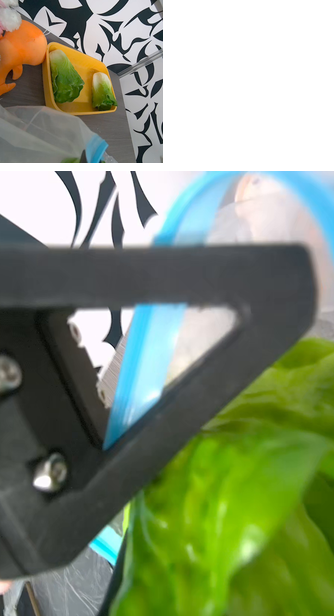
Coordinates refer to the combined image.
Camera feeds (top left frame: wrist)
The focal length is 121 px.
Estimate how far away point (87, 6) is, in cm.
47.6
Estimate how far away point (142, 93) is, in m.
0.780
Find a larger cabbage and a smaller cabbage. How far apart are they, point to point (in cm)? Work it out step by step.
Larger cabbage: pixel (65, 81), depth: about 34.1 cm
Smaller cabbage: pixel (102, 92), depth: about 50.3 cm
Gap in the image plane: about 12.9 cm
Depth gap = 50.3 - 34.1 = 16.2 cm
Distance = sqrt(gap in the image plane^2 + depth gap^2) = sqrt(12.9^2 + 16.2^2) = 20.7 cm
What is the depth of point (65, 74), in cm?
35.0
